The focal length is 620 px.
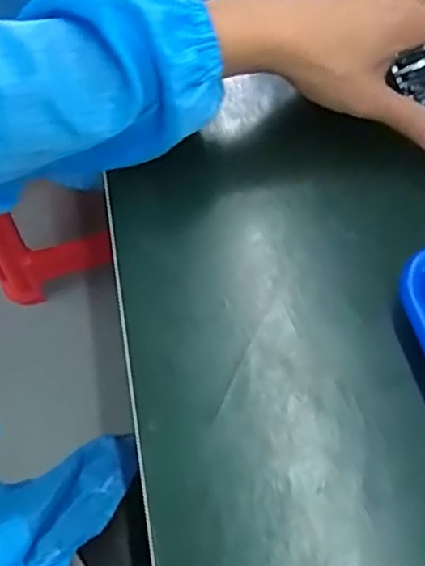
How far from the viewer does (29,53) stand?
0.339 m

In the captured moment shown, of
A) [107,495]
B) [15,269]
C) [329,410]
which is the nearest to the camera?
[329,410]

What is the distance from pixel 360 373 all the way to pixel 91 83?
0.717 feet

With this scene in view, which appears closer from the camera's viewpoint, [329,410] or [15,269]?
[329,410]

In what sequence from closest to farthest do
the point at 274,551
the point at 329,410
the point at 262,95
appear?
the point at 274,551, the point at 329,410, the point at 262,95

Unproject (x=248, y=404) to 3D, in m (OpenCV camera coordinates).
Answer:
(0.020, 0.066, 0.337)

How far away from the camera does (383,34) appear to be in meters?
0.367

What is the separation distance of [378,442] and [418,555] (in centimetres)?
5.8

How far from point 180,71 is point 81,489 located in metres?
0.311

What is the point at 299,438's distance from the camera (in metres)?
0.327

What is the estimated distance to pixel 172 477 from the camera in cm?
32.2

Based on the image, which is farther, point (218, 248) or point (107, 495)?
point (107, 495)

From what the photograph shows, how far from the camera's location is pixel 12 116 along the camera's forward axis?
0.337m

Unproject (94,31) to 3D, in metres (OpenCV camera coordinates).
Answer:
(-0.062, -0.134, 0.339)

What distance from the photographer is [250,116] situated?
0.437 metres

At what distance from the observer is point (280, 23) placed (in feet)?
1.182

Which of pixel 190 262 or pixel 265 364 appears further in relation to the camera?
pixel 190 262

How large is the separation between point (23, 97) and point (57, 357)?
1140 millimetres

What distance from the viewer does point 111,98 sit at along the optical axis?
1.157 ft

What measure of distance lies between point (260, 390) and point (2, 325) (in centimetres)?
115.6

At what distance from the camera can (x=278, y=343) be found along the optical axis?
35.2cm

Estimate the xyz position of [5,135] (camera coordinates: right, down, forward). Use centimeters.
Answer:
(-10.8, -7.8, 34.1)
